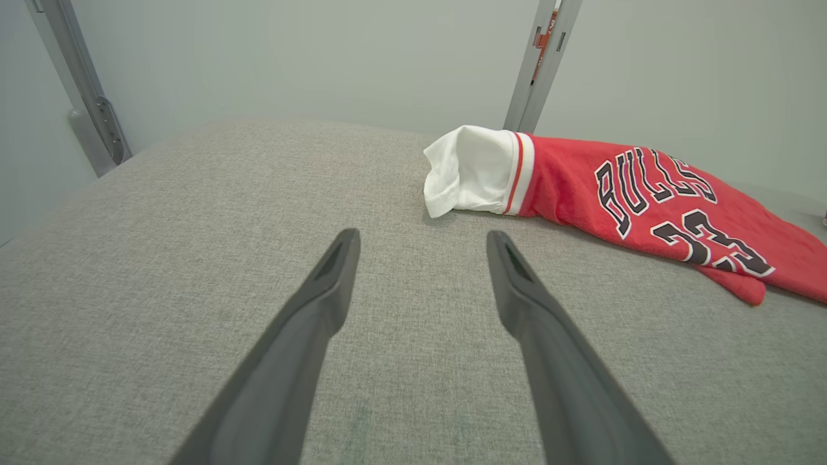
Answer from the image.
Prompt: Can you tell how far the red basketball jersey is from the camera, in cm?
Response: 29.3 cm

